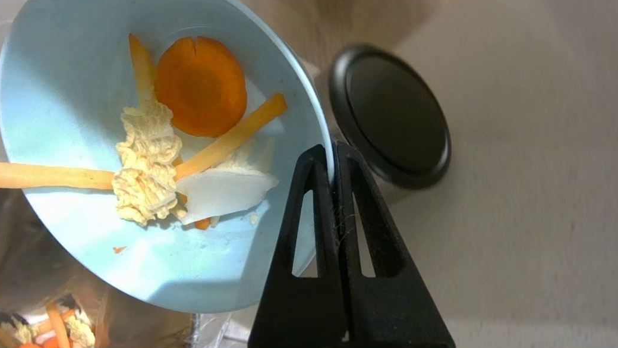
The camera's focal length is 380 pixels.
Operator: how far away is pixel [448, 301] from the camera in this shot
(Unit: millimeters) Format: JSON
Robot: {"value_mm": 476}
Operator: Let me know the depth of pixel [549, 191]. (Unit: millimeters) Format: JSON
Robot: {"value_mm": 420}
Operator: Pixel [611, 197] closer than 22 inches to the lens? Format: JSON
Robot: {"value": true}
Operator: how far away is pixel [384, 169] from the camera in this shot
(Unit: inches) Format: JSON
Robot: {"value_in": 17.4}
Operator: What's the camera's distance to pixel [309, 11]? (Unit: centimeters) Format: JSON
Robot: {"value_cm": 105.8}
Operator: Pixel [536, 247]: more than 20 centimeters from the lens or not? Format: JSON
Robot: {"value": true}
